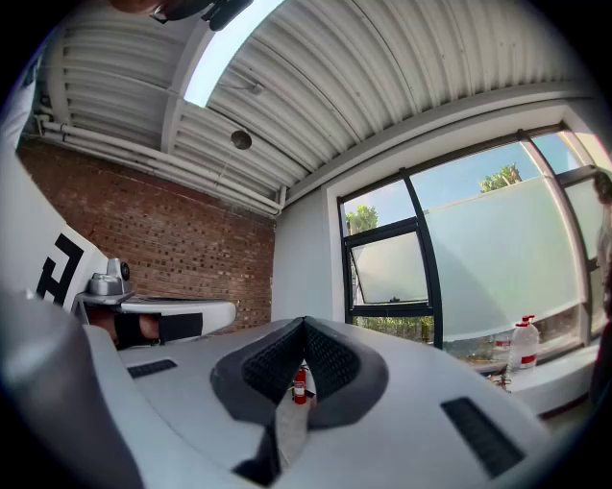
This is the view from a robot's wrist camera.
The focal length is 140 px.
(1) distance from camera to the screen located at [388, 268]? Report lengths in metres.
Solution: 1.54
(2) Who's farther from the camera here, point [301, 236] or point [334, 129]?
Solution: point [301, 236]
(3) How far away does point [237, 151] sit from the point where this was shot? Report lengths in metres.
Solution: 1.50
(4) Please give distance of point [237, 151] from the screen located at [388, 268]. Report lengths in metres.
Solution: 2.28
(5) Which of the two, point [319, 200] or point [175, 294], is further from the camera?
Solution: point [319, 200]
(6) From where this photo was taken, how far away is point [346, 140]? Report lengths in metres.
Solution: 1.45
